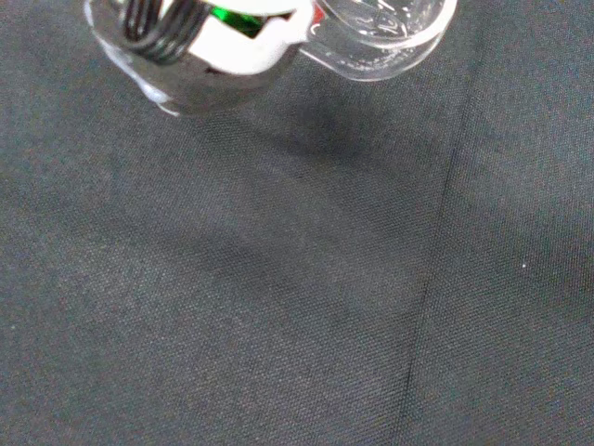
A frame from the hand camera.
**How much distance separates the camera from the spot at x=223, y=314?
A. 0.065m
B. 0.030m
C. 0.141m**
C. 0.141m

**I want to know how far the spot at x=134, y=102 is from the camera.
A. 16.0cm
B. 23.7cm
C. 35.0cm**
A. 16.0cm

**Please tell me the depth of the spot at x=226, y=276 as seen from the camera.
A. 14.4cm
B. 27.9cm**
A. 14.4cm

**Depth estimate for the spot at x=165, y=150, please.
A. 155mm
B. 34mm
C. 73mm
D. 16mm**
A. 155mm

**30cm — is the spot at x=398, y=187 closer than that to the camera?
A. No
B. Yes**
B. Yes

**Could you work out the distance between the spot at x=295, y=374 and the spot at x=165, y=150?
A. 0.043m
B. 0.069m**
B. 0.069m

